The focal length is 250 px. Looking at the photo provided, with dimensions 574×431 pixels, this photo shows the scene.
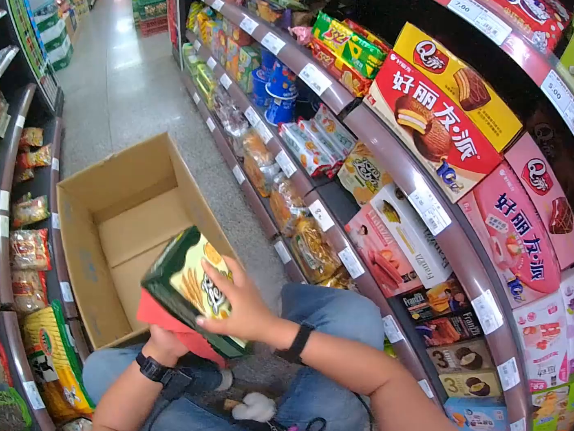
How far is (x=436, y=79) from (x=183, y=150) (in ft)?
3.748

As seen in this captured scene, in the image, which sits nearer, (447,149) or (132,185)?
(447,149)

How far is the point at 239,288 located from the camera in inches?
15.34

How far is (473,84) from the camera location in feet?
0.761

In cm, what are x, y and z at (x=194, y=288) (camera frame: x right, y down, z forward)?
(-13.4, 11.0, 34.2)

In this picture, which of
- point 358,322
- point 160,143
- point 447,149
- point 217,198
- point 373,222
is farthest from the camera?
point 217,198

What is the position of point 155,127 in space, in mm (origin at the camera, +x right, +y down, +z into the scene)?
(-695, -471, 1148)

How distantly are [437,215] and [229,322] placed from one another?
358 mm

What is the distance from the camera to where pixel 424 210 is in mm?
358

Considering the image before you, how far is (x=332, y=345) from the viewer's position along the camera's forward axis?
33.4 cm

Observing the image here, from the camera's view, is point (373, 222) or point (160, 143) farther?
point (160, 143)

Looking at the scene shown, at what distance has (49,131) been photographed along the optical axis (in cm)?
80.7

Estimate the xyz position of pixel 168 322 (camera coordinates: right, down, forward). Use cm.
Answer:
(-17.3, 16.4, 32.2)

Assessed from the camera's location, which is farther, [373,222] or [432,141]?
[373,222]

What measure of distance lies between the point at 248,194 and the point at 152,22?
1.801 m

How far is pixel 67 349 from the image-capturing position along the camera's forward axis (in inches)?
17.94

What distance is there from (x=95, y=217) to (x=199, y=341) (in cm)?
76.3

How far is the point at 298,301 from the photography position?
71.7 cm

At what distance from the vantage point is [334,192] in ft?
2.194

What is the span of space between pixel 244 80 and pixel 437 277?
0.815 meters

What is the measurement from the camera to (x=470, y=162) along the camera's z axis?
0.949 ft

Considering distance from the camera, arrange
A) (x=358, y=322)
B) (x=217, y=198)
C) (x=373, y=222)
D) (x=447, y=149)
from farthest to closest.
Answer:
1. (x=217, y=198)
2. (x=373, y=222)
3. (x=358, y=322)
4. (x=447, y=149)

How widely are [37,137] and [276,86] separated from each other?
1350 millimetres
